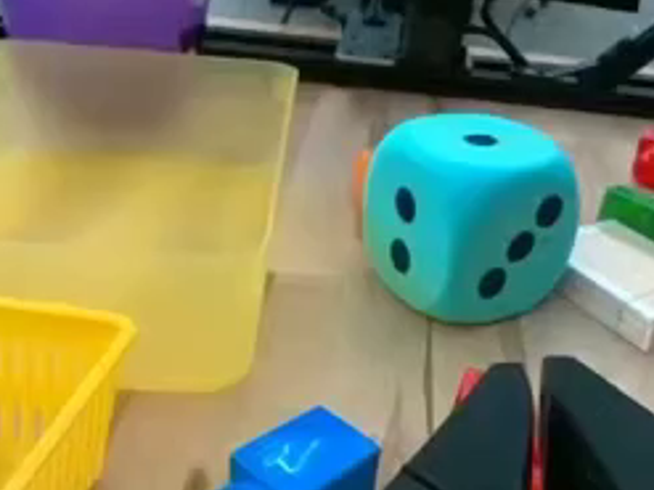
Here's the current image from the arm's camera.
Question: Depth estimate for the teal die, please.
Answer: approximately 377 millimeters

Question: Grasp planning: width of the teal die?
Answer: approximately 105 millimeters

